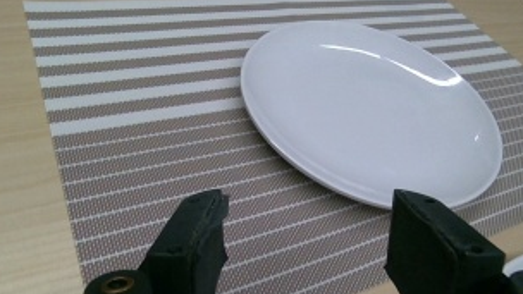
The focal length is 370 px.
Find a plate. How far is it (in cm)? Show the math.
Location: (369, 114)
Edges: (246, 54), (494, 178)
Size in the image = √((494 − 246)² + (178 − 54)²) = 277 px
True size ≈ 19.9 cm
Distance from the camera = focal length × true size ÷ size in the image = 370 × 19.9 ÷ 277 = 26.6 cm
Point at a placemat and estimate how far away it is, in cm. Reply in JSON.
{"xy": [157, 136], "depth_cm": 23.7}
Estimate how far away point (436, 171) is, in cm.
26.8
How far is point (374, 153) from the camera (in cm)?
26.6
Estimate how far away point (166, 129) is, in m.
0.242
